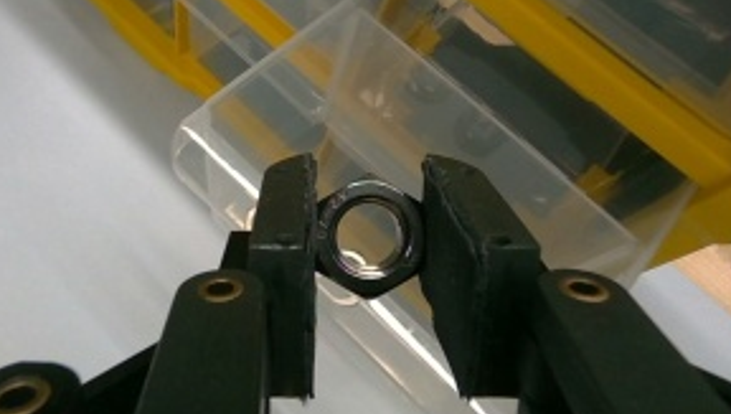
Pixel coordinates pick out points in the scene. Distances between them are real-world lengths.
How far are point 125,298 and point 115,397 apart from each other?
0.864 feet

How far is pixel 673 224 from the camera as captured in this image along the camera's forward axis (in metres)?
0.169

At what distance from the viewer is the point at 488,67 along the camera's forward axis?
0.209m

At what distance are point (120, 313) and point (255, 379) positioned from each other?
279mm

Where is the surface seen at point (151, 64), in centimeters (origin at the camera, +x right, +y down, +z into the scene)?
(-14.8, -9.8, 36.4)

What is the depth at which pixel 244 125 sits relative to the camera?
16.4cm

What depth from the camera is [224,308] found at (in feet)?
0.218

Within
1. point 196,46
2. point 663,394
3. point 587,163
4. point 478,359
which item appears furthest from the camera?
point 196,46

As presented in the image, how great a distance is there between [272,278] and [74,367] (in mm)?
262

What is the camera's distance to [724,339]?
15.88 inches

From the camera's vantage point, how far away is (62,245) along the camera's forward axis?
30.6 centimetres

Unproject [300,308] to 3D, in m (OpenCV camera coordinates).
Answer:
(-0.009, 0.014, 0.078)

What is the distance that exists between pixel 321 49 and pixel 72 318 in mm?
216

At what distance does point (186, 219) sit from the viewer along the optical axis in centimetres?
33.2

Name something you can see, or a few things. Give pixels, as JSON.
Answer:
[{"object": "dark metal hex nut", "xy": [366, 234]}, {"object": "pulled-out clear plastic drawer", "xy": [460, 130]}]

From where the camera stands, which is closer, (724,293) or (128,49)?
(128,49)

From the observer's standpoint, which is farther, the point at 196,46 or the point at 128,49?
the point at 128,49

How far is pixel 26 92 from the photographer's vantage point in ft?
1.098
